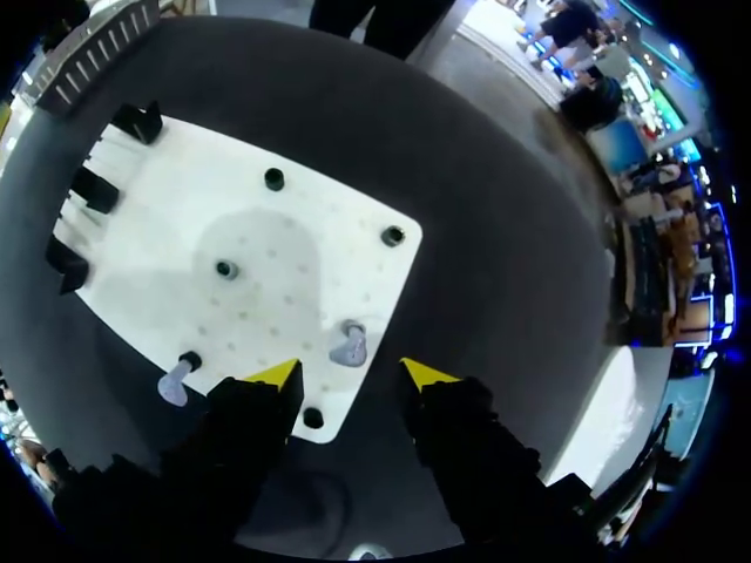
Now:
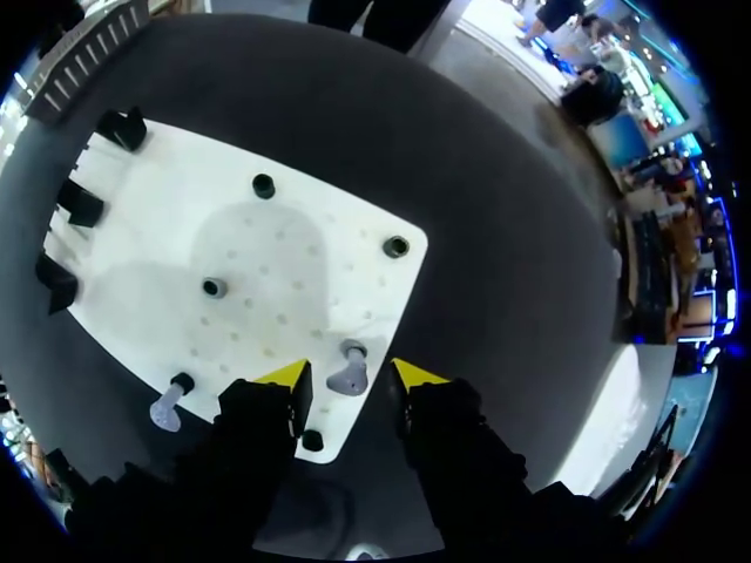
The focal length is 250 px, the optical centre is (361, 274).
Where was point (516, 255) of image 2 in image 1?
[507, 248]
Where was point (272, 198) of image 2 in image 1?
[282, 190]
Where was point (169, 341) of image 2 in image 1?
[179, 321]
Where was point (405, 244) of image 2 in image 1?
[401, 234]
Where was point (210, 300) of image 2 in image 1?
[222, 281]
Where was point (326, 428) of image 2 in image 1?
[326, 407]
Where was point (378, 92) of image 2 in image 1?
[379, 96]
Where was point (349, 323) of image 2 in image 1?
[349, 304]
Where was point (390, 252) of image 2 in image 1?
[387, 241]
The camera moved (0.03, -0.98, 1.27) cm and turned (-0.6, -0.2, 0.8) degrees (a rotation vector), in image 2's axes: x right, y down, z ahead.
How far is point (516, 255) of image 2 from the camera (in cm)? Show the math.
Match in image 1: (507, 248)
Lens distortion: too large to triangulate
Depth by eye: about 16.6 cm
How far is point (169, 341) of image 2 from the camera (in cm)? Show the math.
Match in image 1: (179, 321)
Lens distortion: too large to triangulate
Depth by eye: about 10.7 cm
